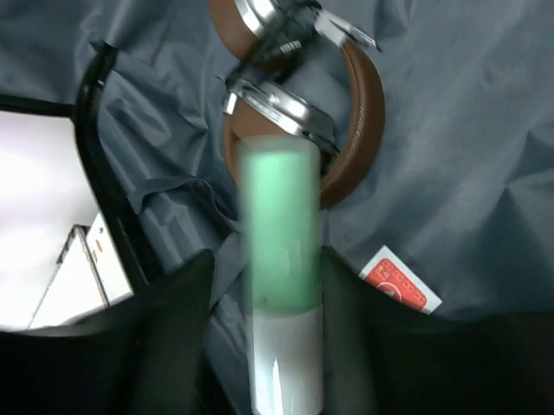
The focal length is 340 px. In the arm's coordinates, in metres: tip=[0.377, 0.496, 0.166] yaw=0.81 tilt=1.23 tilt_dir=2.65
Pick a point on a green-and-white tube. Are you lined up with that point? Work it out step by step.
Green-and-white tube: at (279, 259)
Where the gripper would land if it went straight down: (266, 254)
Error right in the image ≈ 0.011 m
Error up in the image ≈ -0.004 m
Image right, in the arm's axes = (cos(yaw), sin(yaw)) = (cos(0.81), sin(0.81)) = (0.689, 0.724)
Image up, in the arm's axes = (-sin(yaw), cos(yaw)) = (-0.724, 0.689)
Move = error right × image right + error up × image up = 0.011 × (0.689, 0.724) + (-0.004) × (-0.724, 0.689) = (0.010, 0.005) m
New position = tip + move = (0.377, 0.496) + (0.010, 0.005) = (0.387, 0.501) m
Length of the move = √(0.010² + 0.005²) = 0.011 m
Lined up (within 0.02 m)? 0.011 < 0.02, so yes
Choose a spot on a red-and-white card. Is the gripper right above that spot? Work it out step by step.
Red-and-white card: at (401, 279)
Where the gripper would land if it went straight down: (266, 254)
Error right in the image ≈ 0.019 m
Error up in the image ≈ -0.007 m
Image right, in the arm's axes = (cos(yaw), sin(yaw)) = (cos(0.81), sin(0.81)) = (0.689, 0.724)
Image up, in the arm's axes = (-sin(yaw), cos(yaw)) = (-0.724, 0.689)
Move = error right × image right + error up × image up = 0.019 × (0.689, 0.724) + (-0.007) × (-0.724, 0.689) = (0.018, 0.009) m
New position = tip + move = (0.377, 0.496) + (0.018, 0.009) = (0.395, 0.505) m
Length of the move = √(0.018² + 0.009²) = 0.02012 m
Lined up (within 0.02 m)? 0.02012 ≥ 0.02, so no
